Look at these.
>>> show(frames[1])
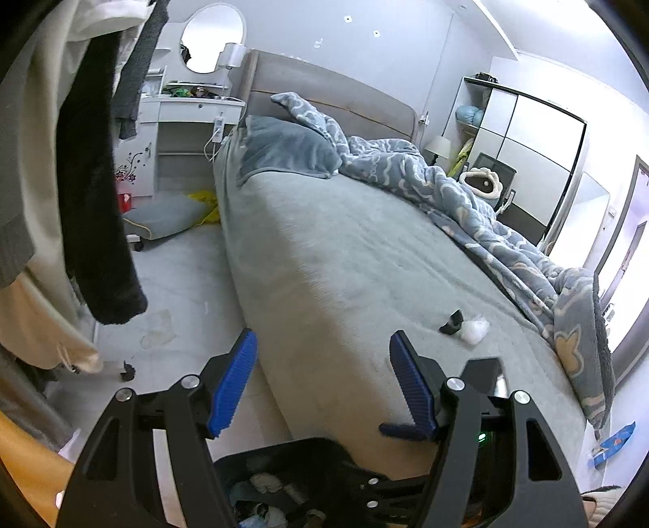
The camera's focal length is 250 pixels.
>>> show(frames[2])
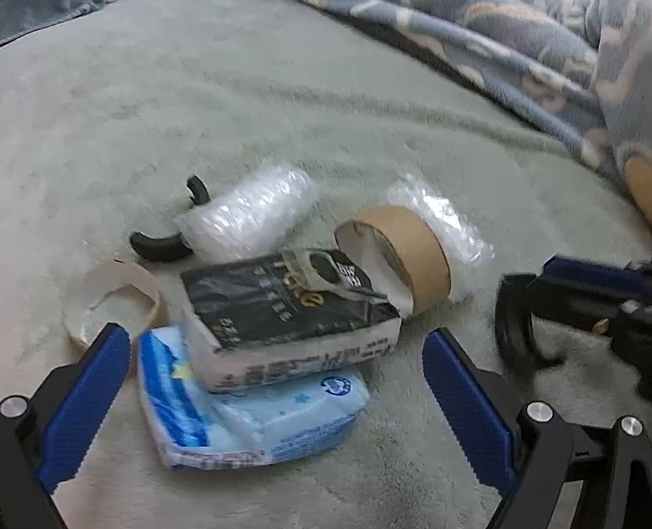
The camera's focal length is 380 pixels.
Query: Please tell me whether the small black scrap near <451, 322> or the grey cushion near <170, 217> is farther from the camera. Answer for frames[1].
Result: the grey cushion
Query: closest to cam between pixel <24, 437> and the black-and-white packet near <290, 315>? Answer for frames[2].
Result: pixel <24, 437>
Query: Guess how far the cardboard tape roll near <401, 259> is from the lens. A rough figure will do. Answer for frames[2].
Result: about 6 inches
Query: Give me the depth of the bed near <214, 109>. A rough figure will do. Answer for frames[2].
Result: about 11 inches
